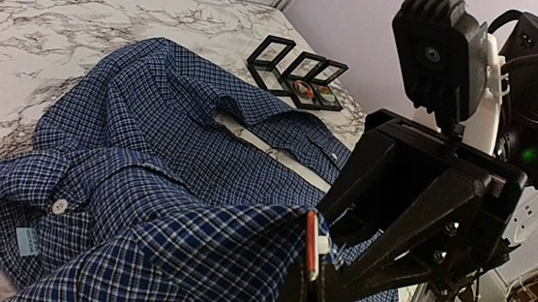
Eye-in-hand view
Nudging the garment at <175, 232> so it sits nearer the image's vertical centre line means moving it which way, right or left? right
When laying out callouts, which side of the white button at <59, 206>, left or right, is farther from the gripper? left
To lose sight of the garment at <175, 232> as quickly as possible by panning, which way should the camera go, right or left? right
